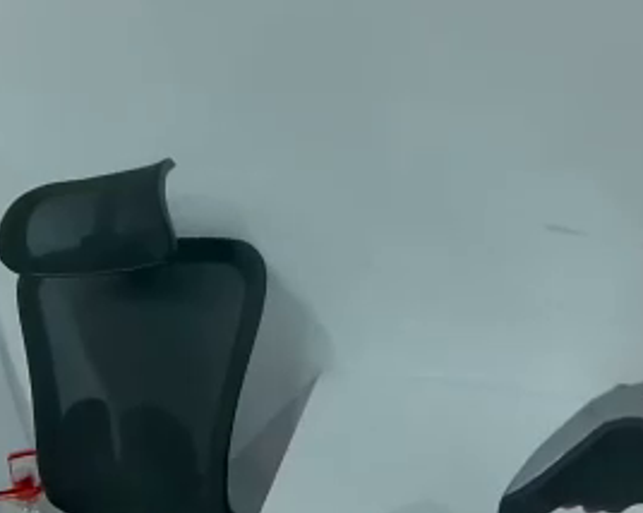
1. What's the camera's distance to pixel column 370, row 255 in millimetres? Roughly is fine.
About 648mm
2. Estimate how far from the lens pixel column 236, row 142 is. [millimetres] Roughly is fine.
About 674mm
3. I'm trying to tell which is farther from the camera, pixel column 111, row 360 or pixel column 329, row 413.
Pixel column 111, row 360
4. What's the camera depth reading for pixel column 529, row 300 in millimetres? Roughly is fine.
About 606mm
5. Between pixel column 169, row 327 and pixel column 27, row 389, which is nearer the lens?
Pixel column 169, row 327
